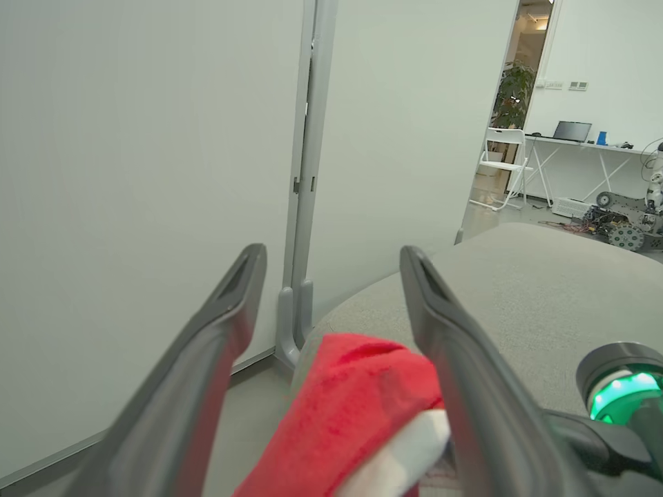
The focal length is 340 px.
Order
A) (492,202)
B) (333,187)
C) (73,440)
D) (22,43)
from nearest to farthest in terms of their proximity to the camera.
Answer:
(22,43) < (73,440) < (333,187) < (492,202)

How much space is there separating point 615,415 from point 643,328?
1.839ft

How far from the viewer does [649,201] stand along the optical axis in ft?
7.63

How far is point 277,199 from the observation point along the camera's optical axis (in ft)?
2.26

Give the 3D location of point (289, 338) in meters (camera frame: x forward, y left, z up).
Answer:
(0.826, 0.103, -0.220)

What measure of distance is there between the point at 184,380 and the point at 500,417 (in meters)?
0.06

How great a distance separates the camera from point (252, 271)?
0.301ft

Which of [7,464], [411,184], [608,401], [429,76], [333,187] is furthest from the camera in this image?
[411,184]

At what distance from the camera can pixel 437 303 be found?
0.273 feet

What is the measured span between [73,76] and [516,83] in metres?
4.62

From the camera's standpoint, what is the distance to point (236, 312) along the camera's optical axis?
7.9 cm

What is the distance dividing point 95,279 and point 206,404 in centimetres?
51.9

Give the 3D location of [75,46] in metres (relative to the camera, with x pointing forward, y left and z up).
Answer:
(0.368, 0.301, 0.238)

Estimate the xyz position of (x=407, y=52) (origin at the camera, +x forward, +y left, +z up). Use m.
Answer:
(0.826, -0.190, 0.491)

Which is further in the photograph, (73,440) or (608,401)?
(73,440)

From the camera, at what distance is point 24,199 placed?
1.258ft

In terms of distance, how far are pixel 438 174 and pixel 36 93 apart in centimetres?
109.7

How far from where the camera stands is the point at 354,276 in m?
1.00

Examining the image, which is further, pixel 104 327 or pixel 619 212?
pixel 619 212

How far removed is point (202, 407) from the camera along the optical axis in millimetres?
64

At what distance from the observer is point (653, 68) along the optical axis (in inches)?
116.06

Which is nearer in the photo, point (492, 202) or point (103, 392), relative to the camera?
point (103, 392)

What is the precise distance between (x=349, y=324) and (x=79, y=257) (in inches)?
15.55
